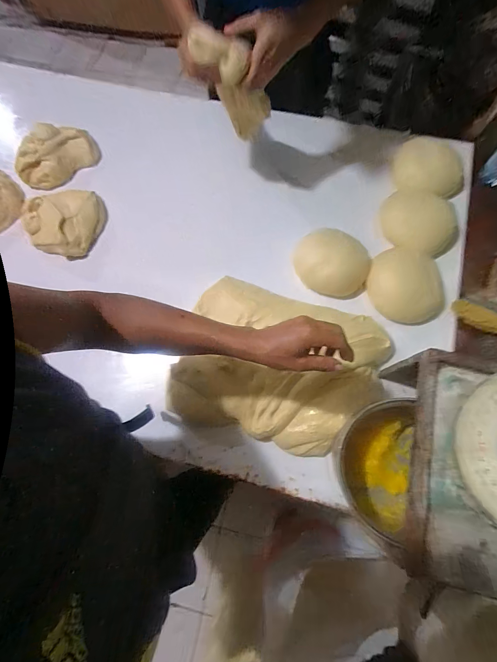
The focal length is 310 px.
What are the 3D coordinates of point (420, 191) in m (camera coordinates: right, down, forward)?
(0.428, -0.349, 0.777)

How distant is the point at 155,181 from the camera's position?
1055 millimetres

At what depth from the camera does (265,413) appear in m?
0.63

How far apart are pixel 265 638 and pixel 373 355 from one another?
79.3 cm

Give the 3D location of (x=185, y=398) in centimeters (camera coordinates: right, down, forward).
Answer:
(-13.4, 14.4, 66.5)

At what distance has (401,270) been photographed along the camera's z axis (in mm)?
694

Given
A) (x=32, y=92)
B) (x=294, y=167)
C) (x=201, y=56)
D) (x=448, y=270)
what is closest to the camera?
(x=201, y=56)

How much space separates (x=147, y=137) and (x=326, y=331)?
3.098ft

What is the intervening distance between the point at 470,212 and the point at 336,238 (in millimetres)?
458

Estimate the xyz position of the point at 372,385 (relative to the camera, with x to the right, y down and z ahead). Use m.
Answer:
(0.254, 0.111, 0.640)

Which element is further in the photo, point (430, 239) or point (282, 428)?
point (430, 239)

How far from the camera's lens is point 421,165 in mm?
772

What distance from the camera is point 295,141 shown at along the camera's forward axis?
3.422 feet

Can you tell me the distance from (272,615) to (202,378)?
734 millimetres

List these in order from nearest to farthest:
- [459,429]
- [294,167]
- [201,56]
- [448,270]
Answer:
[459,429] < [201,56] < [448,270] < [294,167]

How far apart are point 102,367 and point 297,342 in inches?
17.63

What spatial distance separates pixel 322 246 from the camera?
729 millimetres

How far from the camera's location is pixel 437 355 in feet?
1.60

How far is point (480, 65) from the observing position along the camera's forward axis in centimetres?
90.8

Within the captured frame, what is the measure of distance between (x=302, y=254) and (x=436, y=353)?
39.6 centimetres

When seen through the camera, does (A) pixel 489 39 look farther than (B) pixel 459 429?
Yes

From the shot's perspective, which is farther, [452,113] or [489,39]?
[452,113]

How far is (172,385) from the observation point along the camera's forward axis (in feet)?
2.20
